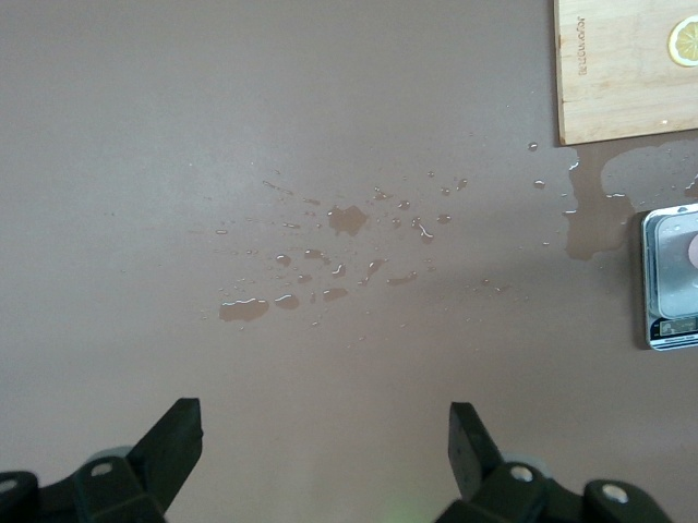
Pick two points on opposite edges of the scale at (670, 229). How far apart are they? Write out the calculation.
Physical size ~ 20.2 cm
Opposite edges: (669, 208), (669, 349)
Apparent size = 349 - 208 = 141 px
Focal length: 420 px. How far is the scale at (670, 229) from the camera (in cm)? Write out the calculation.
Distance = focal length * physical size / apparent size = 420 * 20.2 / 141 = 60.2 cm
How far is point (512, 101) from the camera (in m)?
0.558
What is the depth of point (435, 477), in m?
0.659
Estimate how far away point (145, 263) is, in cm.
59.8
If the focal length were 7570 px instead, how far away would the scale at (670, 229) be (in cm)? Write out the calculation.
Distance = focal length * physical size / apparent size = 7570 * 20.2 / 141 = 1084.5 cm
